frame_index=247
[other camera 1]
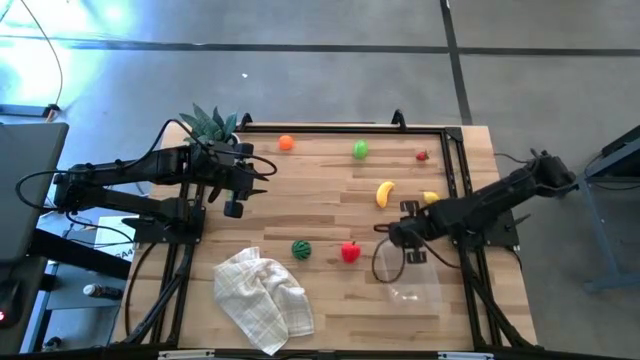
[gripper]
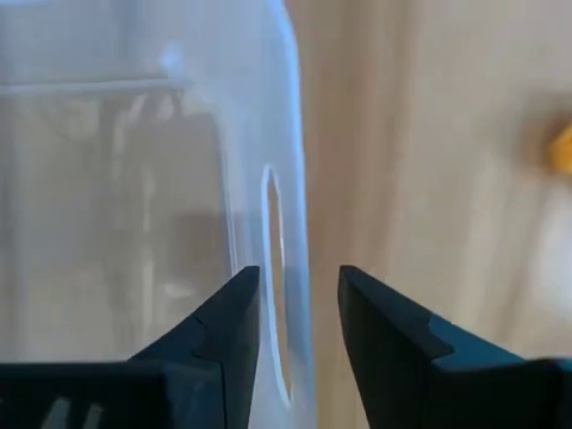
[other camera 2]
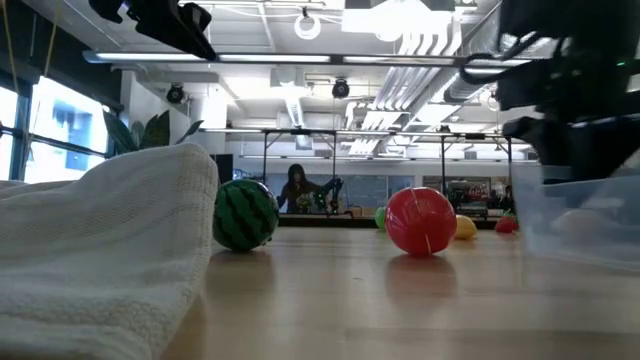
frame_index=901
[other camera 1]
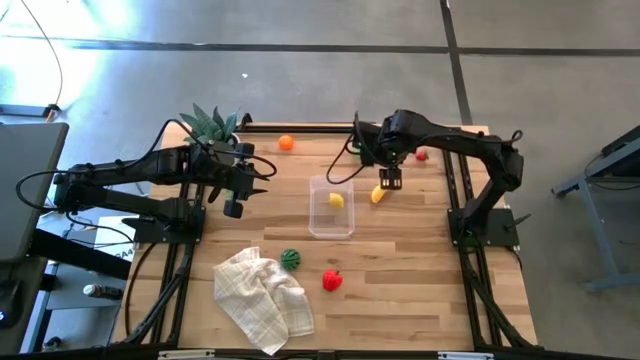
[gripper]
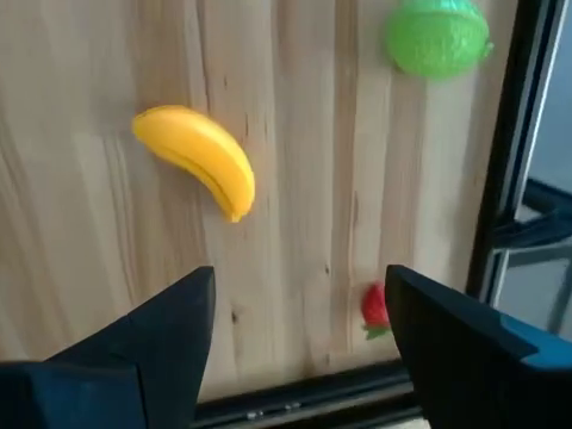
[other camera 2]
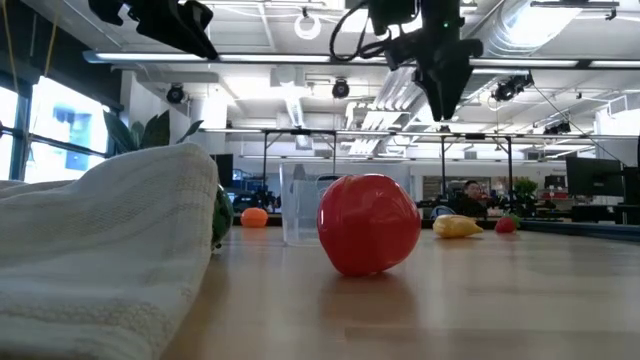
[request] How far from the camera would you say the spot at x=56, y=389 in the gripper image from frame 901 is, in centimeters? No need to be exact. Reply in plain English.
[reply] Close to 4 cm.
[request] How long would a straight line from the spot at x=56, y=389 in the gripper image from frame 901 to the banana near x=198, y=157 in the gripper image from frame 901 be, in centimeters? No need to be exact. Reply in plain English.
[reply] That's roughly 21 cm.
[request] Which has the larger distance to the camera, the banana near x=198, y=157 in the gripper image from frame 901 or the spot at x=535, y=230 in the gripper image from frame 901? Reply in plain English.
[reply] Probably the spot at x=535, y=230 in the gripper image from frame 901.
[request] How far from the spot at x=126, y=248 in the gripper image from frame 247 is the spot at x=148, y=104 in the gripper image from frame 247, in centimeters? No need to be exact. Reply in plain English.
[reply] Around 5 cm.
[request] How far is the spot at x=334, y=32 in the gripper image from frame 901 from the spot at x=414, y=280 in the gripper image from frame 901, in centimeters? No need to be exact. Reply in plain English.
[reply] My estimate is 22 cm.
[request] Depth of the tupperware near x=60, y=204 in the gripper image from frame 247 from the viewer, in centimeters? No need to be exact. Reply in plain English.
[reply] The camera is 14 cm from the tupperware near x=60, y=204 in the gripper image from frame 247.
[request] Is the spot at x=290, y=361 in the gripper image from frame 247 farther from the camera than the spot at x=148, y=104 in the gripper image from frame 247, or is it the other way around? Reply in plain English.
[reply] My answer is the spot at x=290, y=361 in the gripper image from frame 247.
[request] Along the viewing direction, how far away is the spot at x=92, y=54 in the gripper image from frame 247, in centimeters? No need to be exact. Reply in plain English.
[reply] Roughly 14 cm.
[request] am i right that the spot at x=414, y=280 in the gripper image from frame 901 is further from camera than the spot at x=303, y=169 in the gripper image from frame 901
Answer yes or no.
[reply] No.
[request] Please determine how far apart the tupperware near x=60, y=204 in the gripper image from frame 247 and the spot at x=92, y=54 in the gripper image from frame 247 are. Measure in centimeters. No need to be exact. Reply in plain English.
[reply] Looks like 6 cm.
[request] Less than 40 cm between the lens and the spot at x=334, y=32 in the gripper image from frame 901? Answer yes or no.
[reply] Yes.
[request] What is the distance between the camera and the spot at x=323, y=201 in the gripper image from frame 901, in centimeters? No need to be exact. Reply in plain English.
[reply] Its depth is about 32 cm.
